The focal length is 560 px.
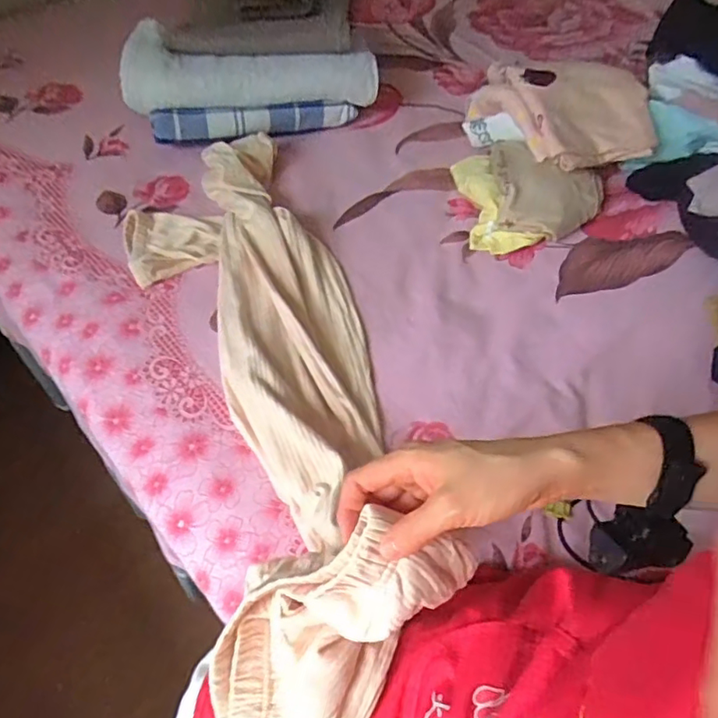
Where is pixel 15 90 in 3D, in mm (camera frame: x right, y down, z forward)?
(-560, -438, 963)

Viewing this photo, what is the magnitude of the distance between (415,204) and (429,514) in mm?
597

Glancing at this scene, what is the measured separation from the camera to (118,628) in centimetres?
124.7

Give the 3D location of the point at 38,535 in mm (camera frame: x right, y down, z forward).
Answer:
(-682, 376, 1226)

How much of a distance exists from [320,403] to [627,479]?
34.7cm

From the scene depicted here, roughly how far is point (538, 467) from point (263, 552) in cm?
32.4

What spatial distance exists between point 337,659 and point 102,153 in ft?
2.591

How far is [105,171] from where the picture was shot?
863 mm

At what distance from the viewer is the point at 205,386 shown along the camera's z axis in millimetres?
654

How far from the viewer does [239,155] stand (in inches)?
32.02

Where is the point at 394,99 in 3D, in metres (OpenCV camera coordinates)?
(0.061, -0.440, 0.968)

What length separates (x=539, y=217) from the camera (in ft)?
2.504

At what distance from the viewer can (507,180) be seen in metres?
0.786

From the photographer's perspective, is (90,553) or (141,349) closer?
(141,349)

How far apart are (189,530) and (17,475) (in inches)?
34.00

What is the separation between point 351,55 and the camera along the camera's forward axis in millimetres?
887

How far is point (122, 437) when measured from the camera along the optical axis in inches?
24.72

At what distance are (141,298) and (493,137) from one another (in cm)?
57.0

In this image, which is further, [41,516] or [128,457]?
[41,516]

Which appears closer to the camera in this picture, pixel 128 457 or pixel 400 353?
pixel 128 457

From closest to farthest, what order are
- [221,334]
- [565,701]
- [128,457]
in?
[565,701] < [128,457] < [221,334]

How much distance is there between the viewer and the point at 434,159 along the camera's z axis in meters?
0.933

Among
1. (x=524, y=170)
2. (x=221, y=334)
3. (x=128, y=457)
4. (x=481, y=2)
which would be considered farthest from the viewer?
(x=481, y=2)
